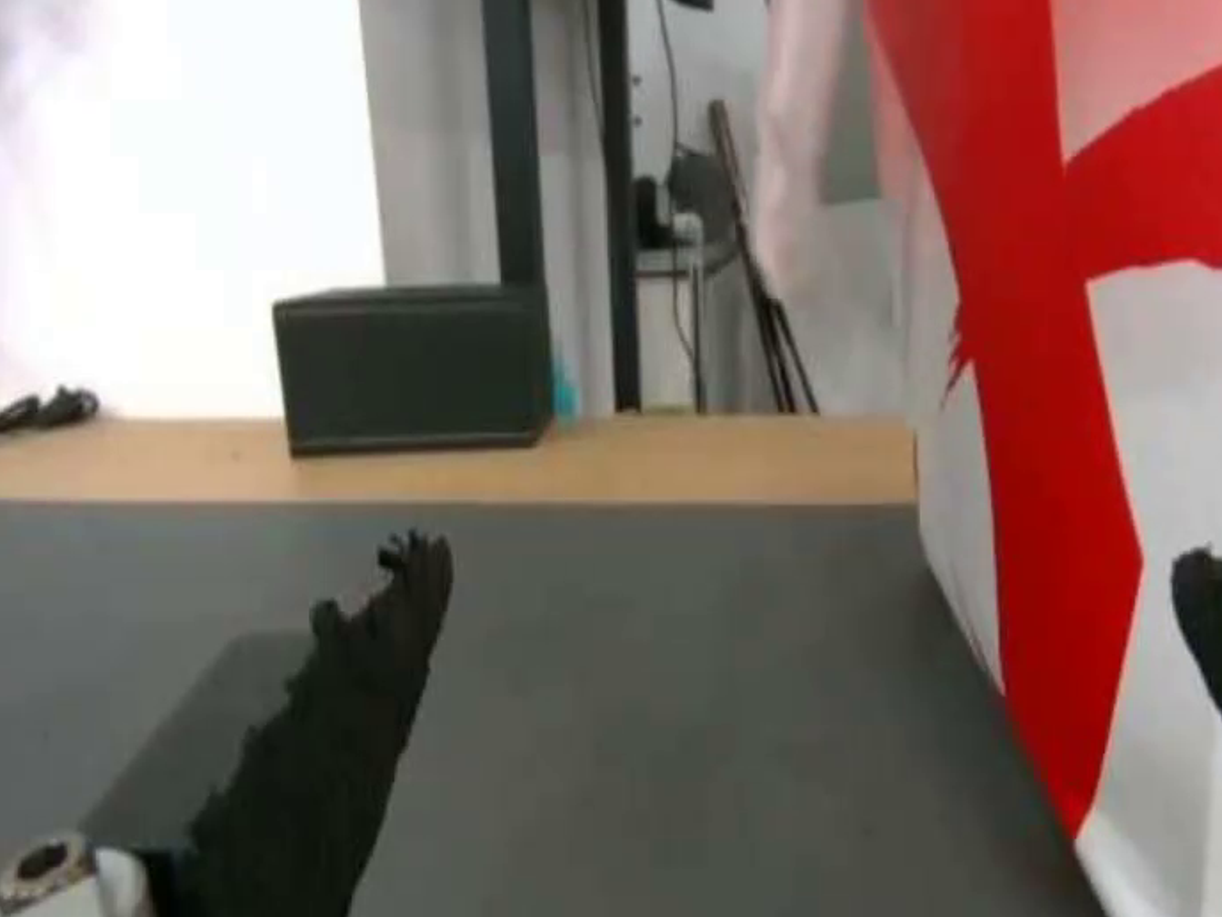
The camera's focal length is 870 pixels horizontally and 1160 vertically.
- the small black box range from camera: 71.0 centimetres
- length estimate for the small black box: 21.6 centimetres
